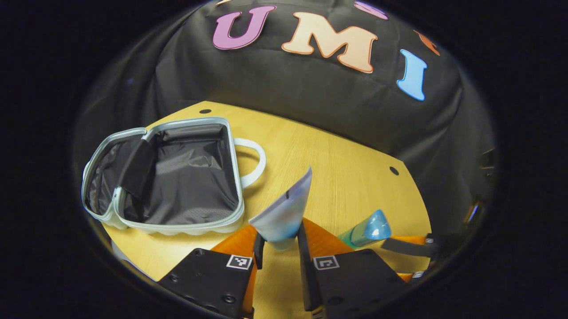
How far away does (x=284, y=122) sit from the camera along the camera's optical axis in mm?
596

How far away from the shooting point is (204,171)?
274mm

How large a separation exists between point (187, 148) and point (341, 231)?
429 mm

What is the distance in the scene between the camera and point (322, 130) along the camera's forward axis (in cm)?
60.2

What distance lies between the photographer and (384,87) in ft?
1.253

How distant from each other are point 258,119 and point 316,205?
1.502 feet

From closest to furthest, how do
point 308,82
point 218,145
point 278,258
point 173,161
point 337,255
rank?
point 337,255, point 278,258, point 173,161, point 218,145, point 308,82

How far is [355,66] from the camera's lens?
1.201ft

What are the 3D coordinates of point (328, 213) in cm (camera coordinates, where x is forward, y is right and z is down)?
(27.5, 9.6, 12.3)

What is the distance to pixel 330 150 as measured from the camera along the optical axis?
481mm

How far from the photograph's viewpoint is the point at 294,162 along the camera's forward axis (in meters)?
0.388

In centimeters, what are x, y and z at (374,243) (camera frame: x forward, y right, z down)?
(21.7, 20.3, 20.5)

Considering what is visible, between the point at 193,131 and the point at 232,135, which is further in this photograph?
the point at 232,135

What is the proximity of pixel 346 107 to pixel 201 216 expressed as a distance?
0.620 metres

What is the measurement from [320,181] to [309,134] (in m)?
0.265

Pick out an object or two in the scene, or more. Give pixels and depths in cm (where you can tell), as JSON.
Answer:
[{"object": "suitcase", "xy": [166, 177], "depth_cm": 22.9}, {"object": "bench", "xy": [350, 177], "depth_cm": 38.5}, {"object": "tube", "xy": [284, 215]}]

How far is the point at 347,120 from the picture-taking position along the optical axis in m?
0.542

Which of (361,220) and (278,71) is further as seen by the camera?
(278,71)
